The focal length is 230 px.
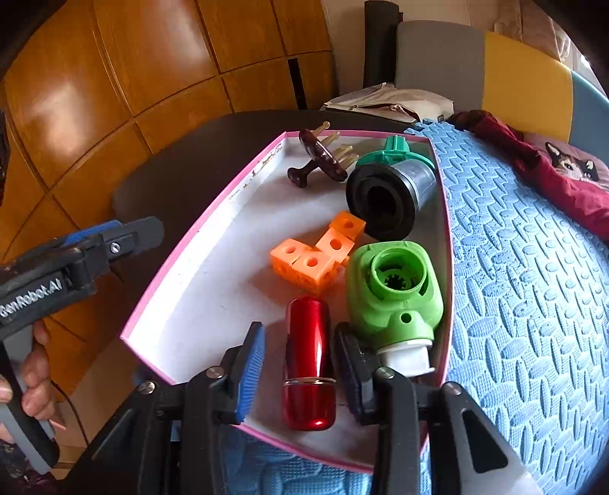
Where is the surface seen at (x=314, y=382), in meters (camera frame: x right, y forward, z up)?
(0.007, 0.099, -0.055)

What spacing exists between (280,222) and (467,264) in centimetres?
16.1

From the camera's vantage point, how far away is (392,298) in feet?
0.331

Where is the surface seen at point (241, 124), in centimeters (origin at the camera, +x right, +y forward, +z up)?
(-16.2, 55.0, 39.2)

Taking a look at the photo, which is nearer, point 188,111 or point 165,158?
point 165,158

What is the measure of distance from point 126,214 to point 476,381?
0.582 metres

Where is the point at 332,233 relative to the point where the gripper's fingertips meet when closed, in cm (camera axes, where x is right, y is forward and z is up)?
(2.1, 2.4, 5.8)

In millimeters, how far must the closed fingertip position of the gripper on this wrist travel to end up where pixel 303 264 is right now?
40

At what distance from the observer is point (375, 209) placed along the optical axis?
15.8cm

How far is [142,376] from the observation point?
0.458 feet

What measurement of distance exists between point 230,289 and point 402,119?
1.657ft

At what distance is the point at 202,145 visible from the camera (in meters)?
0.513

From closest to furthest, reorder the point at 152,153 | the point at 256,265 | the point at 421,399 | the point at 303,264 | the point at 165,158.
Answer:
the point at 421,399
the point at 303,264
the point at 256,265
the point at 165,158
the point at 152,153

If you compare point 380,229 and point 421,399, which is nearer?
point 421,399

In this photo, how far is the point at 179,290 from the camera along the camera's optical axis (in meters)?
0.175

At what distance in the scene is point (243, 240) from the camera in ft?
0.658

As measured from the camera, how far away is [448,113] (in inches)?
18.93

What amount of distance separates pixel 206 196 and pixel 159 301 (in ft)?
0.680

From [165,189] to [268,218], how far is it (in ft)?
1.042

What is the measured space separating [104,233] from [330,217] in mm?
168

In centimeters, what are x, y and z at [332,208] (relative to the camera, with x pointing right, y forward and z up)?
(2.9, 20.3, 5.1)

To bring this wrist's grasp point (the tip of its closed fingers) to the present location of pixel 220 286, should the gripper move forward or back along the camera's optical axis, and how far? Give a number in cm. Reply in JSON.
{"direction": "forward", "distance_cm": 4.4}

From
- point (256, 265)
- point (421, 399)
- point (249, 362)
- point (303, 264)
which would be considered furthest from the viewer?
point (256, 265)

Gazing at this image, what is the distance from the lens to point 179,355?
14.3cm

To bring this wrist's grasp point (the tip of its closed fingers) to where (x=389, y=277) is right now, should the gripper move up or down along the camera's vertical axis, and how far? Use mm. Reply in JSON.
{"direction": "up", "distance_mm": 31}

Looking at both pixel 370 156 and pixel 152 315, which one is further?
pixel 370 156

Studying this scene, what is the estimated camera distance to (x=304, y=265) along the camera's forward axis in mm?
143
